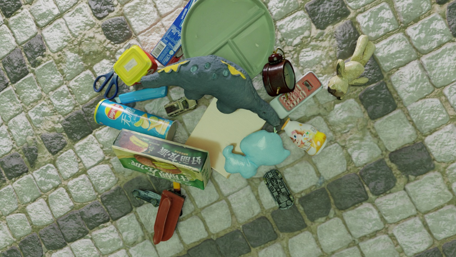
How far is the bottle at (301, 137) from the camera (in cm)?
79.8
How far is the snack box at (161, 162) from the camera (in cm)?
83.9
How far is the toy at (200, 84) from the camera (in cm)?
77.9
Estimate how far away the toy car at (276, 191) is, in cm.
83.5
